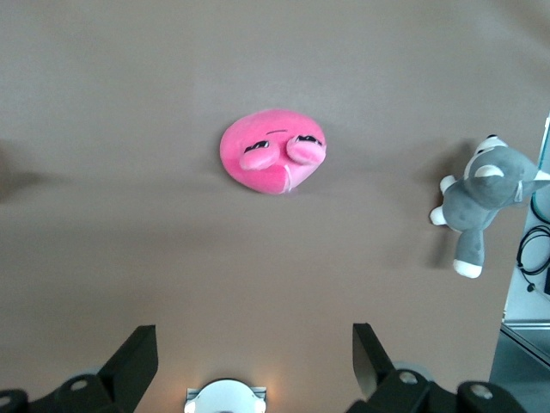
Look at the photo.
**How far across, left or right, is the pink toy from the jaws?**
0.7 centimeters right

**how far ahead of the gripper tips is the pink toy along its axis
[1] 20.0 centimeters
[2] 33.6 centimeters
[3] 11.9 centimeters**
[2] 33.6 centimeters

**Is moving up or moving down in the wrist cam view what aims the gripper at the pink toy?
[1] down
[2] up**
[2] up

